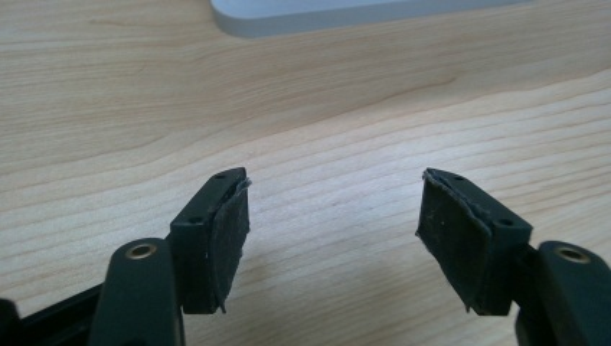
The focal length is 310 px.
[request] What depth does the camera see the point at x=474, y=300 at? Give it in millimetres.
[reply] Approximately 74 millimetres
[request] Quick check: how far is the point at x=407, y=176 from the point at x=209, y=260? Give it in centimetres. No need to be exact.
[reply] Approximately 10 centimetres
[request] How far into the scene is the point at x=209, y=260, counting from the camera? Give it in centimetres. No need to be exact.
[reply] Approximately 7 centimetres
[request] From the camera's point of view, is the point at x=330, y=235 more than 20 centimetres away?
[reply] No
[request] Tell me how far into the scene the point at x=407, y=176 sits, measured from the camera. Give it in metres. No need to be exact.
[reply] Approximately 0.14 metres
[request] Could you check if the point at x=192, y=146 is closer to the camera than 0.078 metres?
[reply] No
